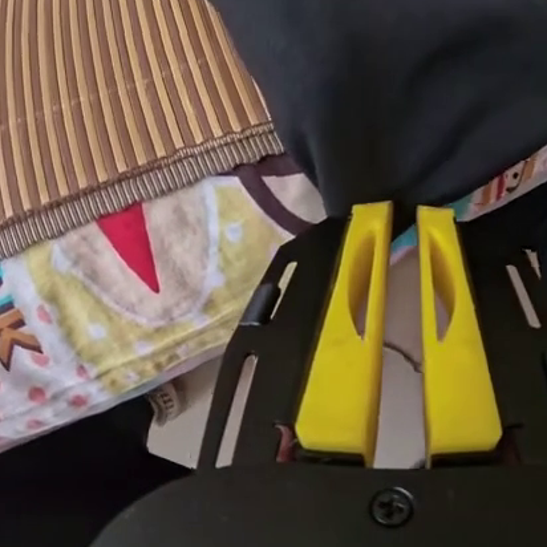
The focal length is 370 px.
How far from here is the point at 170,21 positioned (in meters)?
0.21

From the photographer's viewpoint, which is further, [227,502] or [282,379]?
[282,379]

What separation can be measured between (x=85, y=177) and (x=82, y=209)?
0.054ft

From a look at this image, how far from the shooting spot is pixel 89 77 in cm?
19.6

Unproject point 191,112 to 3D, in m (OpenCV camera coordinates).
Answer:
(-0.050, -0.087, 0.204)

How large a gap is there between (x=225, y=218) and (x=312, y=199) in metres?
0.05

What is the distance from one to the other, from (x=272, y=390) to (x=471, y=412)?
0.130 ft

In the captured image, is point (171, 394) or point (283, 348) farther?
point (171, 394)

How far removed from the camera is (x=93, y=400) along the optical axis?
23.0 cm

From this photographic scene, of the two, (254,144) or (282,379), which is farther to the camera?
(254,144)

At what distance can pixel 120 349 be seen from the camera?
21.8cm

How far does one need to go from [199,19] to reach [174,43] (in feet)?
0.08

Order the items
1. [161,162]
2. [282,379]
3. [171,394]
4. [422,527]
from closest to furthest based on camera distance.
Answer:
[422,527]
[282,379]
[161,162]
[171,394]

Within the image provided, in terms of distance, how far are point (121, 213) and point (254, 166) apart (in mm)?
76

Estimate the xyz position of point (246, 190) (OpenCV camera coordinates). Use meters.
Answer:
(-0.016, -0.045, 0.210)

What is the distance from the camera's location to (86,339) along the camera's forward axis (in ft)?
0.68

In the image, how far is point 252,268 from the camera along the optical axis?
0.23 metres

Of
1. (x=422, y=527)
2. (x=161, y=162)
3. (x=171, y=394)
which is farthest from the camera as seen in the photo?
(x=171, y=394)

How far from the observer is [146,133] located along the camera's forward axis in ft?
0.66

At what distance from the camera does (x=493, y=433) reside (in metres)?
0.06

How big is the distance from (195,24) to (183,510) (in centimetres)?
24.6

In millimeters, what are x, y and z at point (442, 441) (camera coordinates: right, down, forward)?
(28, 32, 61)

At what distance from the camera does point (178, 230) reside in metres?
0.21
